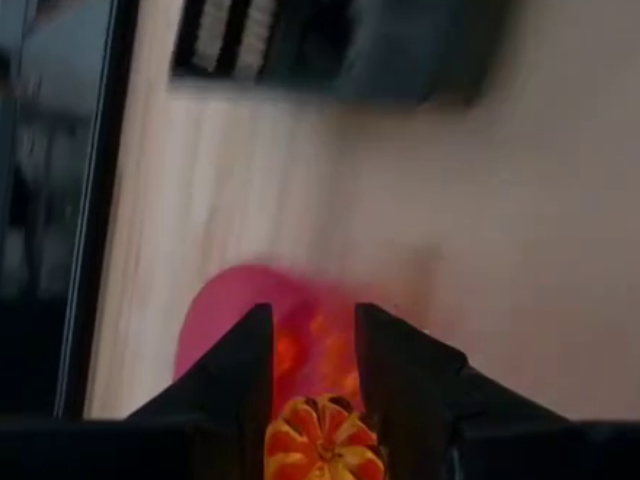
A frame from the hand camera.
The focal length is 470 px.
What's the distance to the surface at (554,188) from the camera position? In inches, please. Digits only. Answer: 6.3
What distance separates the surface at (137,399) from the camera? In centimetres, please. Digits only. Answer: 34.0
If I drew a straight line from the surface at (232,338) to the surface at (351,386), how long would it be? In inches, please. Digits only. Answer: 4.6
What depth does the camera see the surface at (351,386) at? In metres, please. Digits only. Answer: 0.189
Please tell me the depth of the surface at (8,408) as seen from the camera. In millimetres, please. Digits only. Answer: 1925
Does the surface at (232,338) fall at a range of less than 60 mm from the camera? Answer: No
